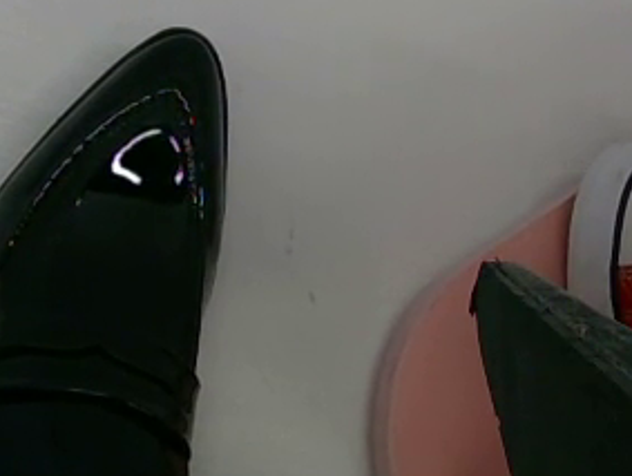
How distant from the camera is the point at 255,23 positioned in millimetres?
403

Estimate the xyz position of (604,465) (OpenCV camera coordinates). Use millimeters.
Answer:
(32, 25, 100)

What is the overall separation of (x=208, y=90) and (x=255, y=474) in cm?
16.1

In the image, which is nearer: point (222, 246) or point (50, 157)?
point (50, 157)

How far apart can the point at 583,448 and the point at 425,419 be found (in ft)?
0.908

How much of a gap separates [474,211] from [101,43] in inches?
7.63

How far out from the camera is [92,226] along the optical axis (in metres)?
0.307

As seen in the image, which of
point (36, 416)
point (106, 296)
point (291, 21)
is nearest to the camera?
point (36, 416)

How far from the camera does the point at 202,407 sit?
368 millimetres

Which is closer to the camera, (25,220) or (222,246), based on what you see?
(25,220)

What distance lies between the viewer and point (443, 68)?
0.438 m

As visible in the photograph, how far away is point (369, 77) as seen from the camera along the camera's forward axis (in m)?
0.422

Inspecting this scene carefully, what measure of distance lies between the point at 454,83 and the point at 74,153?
0.206 m

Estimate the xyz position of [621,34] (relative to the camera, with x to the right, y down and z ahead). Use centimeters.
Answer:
(16.9, -11.3, 48.5)

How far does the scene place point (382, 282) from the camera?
40.7 cm

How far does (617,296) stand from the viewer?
38.4 centimetres

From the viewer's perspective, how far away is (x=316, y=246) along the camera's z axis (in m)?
0.398

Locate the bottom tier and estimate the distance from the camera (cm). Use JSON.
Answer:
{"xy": [443, 394], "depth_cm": 38.2}
